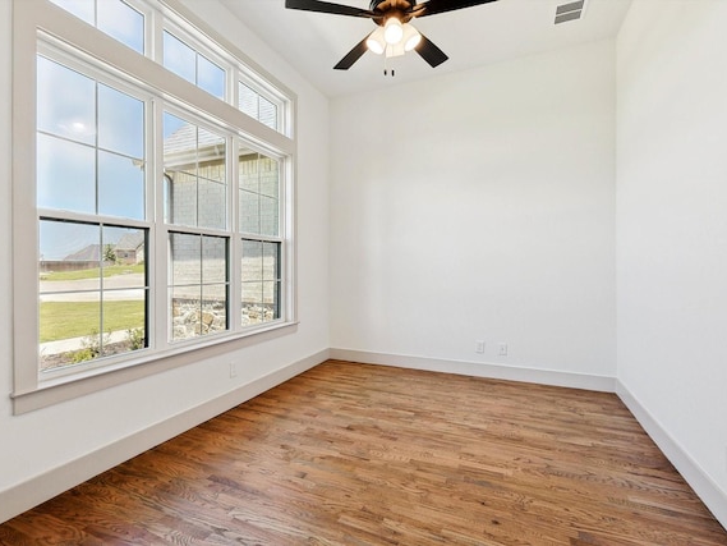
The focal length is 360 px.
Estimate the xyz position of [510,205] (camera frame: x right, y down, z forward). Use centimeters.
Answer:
(159, -74, 402)

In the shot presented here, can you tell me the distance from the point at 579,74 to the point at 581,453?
353 cm

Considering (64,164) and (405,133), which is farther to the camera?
(405,133)

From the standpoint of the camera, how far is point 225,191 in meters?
3.23

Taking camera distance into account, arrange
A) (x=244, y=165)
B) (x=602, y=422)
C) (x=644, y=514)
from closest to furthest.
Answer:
(x=644, y=514), (x=602, y=422), (x=244, y=165)

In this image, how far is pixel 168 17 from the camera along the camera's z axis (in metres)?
2.61

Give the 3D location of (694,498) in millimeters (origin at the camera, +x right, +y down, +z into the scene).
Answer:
(1761, 1200, 2004)

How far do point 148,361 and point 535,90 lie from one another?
4417mm

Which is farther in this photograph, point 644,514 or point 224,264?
point 224,264

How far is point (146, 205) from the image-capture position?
8.23 ft

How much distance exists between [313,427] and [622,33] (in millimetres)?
4421

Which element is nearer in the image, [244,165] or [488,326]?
[244,165]

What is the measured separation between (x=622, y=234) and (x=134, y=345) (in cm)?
419

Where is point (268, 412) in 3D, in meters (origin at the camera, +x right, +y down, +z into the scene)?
(-0.81, 1.19, 3.07)

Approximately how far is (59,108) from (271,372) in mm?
2695

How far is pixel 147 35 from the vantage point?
2.49m

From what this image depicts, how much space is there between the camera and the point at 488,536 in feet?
5.56

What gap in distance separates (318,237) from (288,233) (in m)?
0.62

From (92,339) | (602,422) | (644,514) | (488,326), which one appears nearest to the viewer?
(644,514)

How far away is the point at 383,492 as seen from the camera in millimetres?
1999

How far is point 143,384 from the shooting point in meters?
2.41

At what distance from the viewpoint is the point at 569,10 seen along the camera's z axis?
321 centimetres

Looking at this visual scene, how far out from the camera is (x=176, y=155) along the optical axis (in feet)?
9.06
